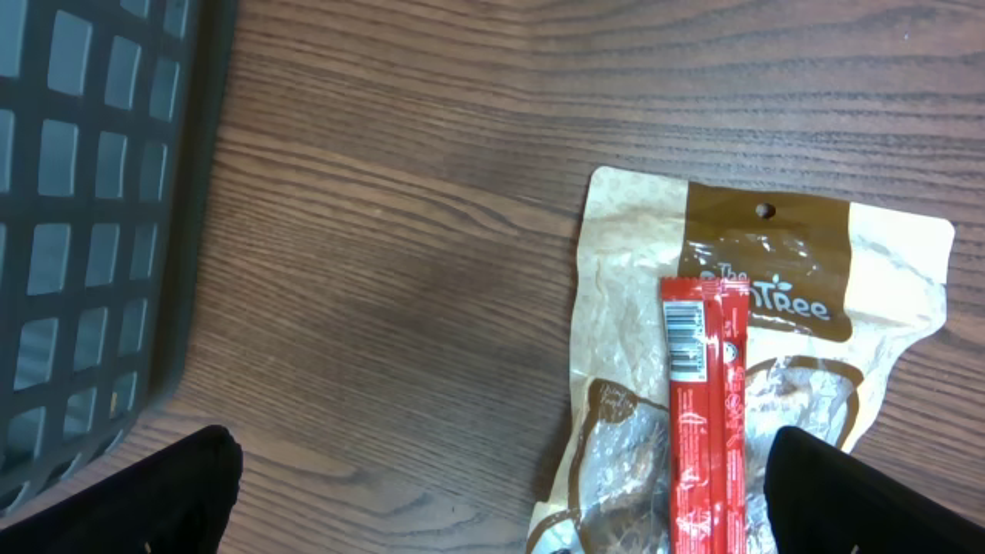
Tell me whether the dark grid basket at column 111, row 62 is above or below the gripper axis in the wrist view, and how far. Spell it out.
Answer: Up by six centimetres.
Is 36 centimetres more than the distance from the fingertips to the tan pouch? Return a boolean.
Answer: True
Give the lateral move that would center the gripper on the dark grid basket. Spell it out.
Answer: Left by fourteen centimetres.
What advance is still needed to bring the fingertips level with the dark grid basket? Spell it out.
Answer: Thirteen centimetres.
